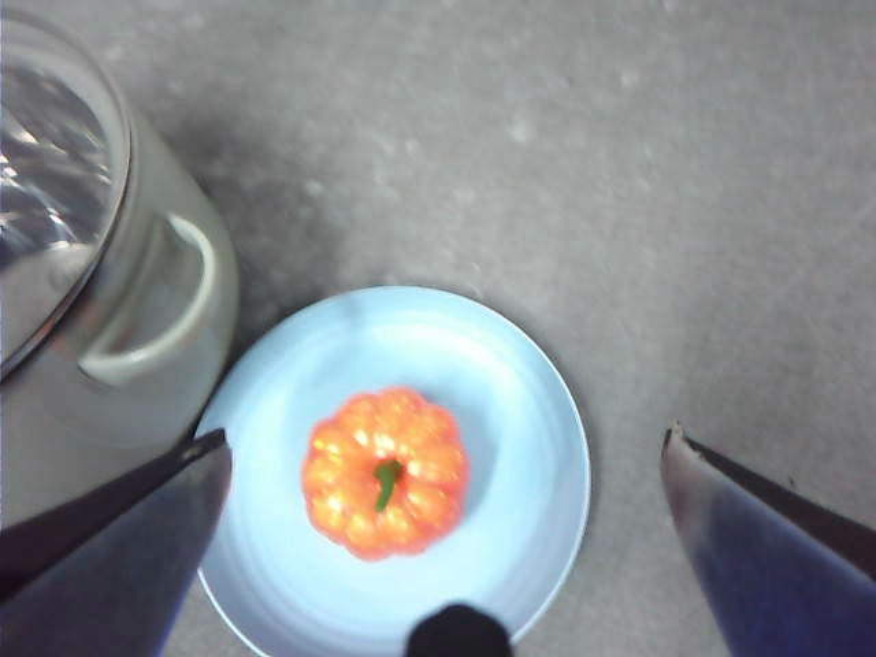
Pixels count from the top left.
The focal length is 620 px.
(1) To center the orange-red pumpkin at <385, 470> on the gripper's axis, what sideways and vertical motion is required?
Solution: Lining up the fingers on the orange-red pumpkin at <385, 470> means moving them 0.028 metres to the left and 0.086 metres down.
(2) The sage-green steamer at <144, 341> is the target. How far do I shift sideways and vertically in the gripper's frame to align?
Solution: To center the sage-green steamer at <144, 341> on the tool axis, the gripper moves 0.125 metres to the left and 0.025 metres down.
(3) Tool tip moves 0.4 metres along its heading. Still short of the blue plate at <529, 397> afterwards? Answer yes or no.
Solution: No
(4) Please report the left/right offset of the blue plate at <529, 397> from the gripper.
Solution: The side offset from the fingertips to the blue plate at <529, 397> works out to 0.045 metres to the right.
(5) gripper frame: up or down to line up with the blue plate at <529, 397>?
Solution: In the gripper's own frame, the vertical direction toward the blue plate at <529, 397> is down.
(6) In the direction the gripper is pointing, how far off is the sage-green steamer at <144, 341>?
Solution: The approach-axis offset between the TCP and the sage-green steamer at <144, 341> is 0.120 metres.
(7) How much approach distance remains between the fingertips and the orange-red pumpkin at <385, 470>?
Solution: Projected onto the approach axis, the distance from the fingertips to the orange-red pumpkin at <385, 470> comes to 0.117 metres.
